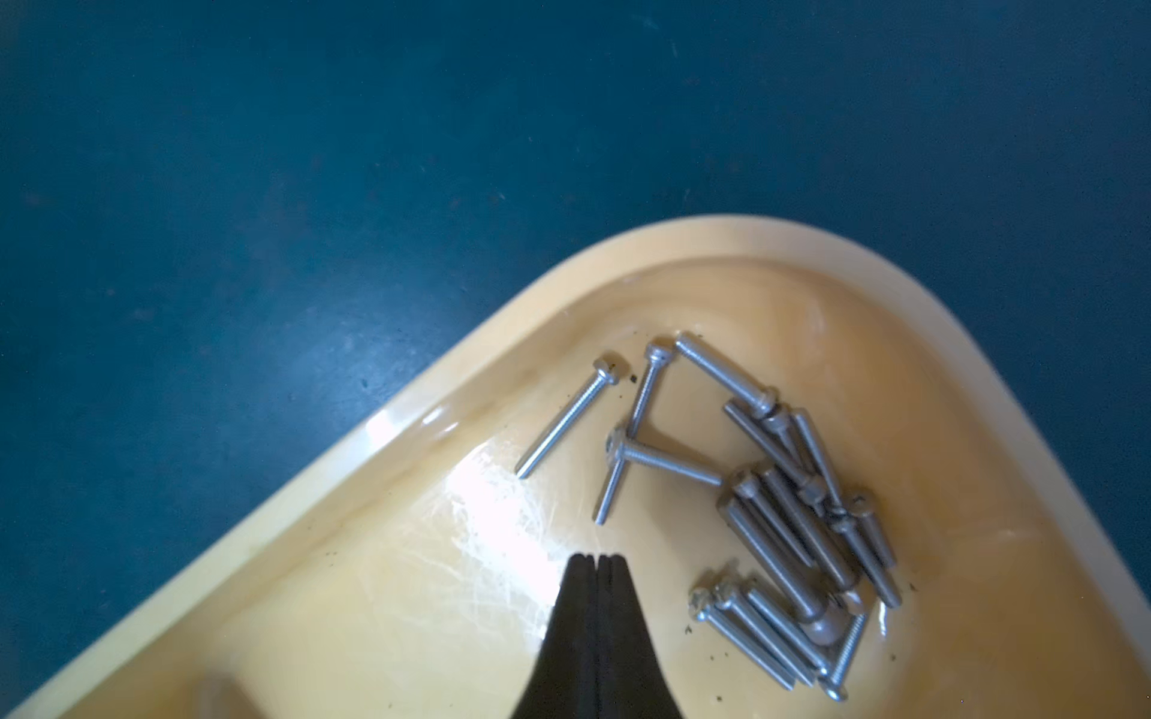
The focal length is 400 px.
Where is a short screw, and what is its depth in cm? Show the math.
Pixel: (761, 398)
Opposite edges: (682, 331), (770, 410)
Size in the image = √((770 - 682)² + (410 - 331)²) = 118 px
Actual size ≈ 3.6 cm
Depth = focal length · actual size / size in the image = 400 · 3.6 / 118 = 12.2 cm
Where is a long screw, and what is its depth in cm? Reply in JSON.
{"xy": [833, 682], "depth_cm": 13.4}
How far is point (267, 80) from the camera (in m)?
0.130
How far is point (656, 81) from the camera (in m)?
0.128
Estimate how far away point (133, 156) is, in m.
0.132
